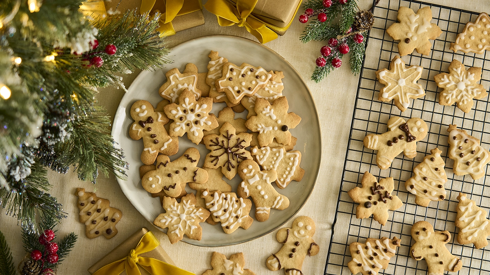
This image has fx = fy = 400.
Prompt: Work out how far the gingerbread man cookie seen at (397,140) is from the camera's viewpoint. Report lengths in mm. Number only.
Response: 513

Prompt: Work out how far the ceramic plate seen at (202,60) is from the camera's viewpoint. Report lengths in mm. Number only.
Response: 528

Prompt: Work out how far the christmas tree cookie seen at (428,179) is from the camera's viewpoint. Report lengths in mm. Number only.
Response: 517

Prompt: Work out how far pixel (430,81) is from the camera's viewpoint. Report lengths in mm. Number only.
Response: 531

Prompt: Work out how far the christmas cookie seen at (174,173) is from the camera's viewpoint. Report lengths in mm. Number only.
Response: 516

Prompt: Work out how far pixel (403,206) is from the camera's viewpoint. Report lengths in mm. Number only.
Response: 530

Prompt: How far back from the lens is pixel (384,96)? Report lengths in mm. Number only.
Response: 516

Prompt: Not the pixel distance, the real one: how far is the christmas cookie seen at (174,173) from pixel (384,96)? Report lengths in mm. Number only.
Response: 287

